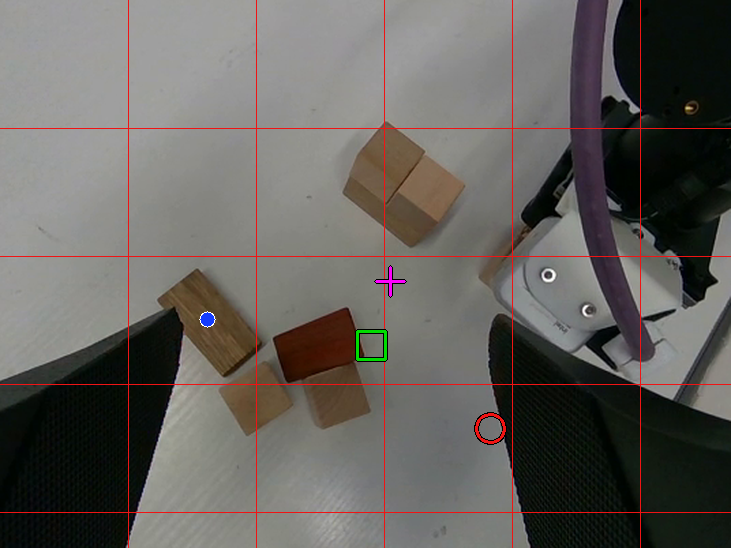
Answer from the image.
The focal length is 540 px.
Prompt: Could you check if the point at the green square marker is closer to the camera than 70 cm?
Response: Yes.

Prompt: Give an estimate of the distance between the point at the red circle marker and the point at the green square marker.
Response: Approximately 9.2 cm.

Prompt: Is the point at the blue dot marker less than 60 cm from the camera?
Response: Yes.

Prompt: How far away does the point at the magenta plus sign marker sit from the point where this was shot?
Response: Approximately 35.1 cm.

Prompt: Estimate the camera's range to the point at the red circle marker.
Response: Approximately 34.3 cm.

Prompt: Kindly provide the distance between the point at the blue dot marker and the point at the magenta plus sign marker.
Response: Approximately 11.8 cm.

